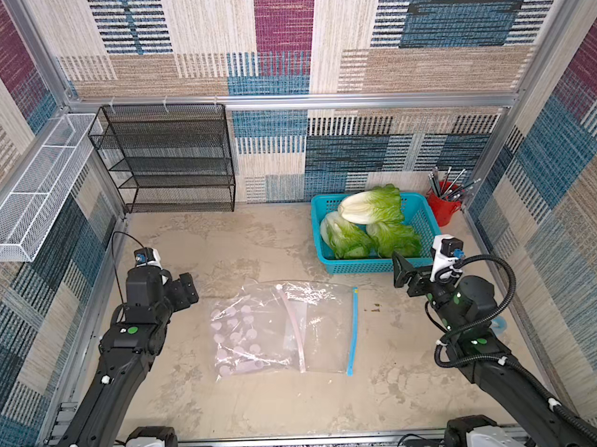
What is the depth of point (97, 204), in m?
1.131
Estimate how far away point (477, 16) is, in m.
0.818
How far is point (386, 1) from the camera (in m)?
0.787
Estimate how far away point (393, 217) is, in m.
1.024
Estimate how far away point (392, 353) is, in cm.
90.7
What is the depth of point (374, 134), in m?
1.071
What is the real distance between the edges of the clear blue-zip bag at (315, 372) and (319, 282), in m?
0.245
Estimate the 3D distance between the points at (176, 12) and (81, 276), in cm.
73.2
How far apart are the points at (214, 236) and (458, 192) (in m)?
0.745
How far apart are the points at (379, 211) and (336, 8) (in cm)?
51.0
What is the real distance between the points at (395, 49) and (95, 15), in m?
0.695
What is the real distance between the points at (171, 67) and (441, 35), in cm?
65.3
